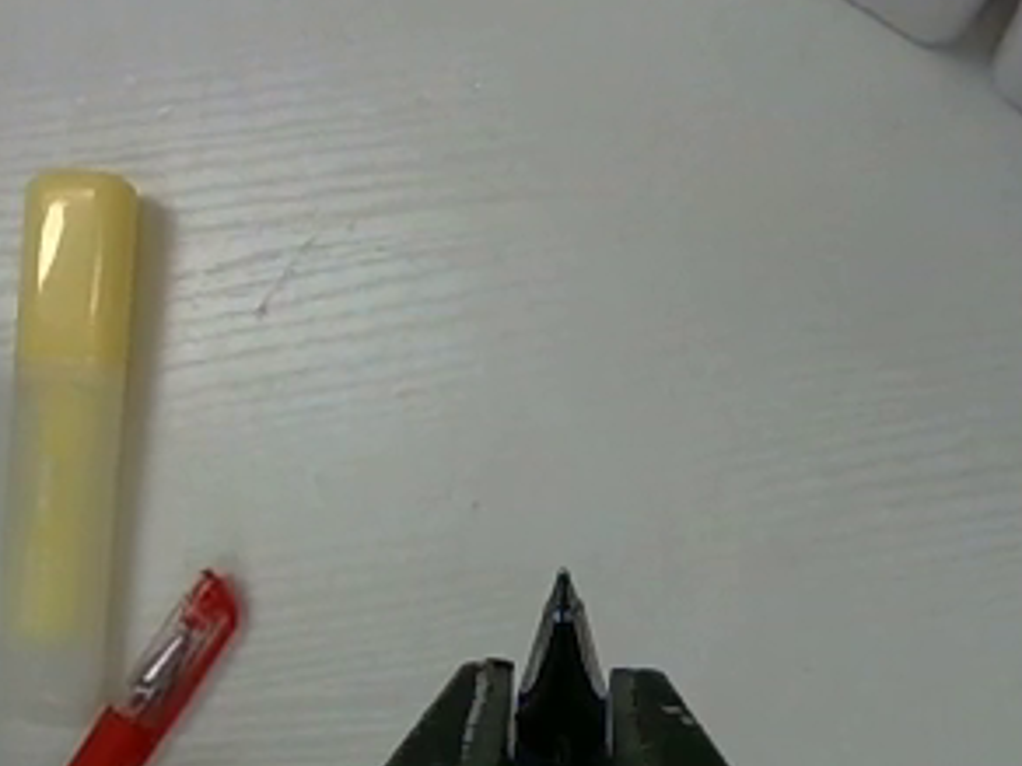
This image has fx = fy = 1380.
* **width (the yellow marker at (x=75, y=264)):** 23 millimeters.
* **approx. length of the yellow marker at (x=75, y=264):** 115 millimeters.
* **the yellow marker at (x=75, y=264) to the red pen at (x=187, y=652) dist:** 85 millimeters.
